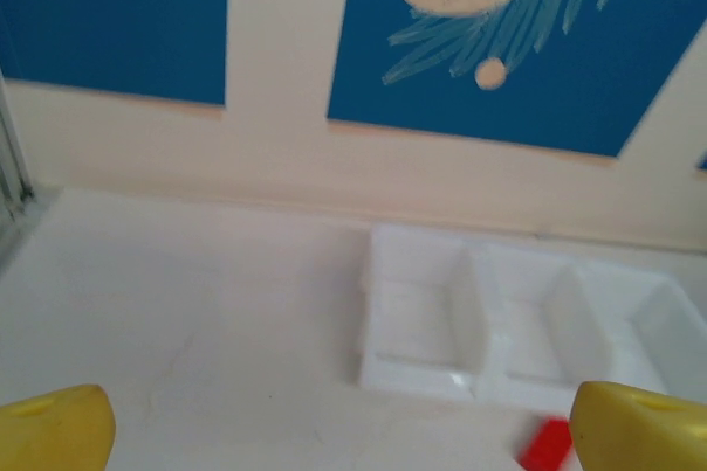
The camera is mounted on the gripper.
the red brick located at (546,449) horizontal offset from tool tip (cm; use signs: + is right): 18.4
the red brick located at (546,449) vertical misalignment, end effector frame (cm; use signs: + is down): 27.0
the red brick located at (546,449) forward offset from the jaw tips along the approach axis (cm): 21.3
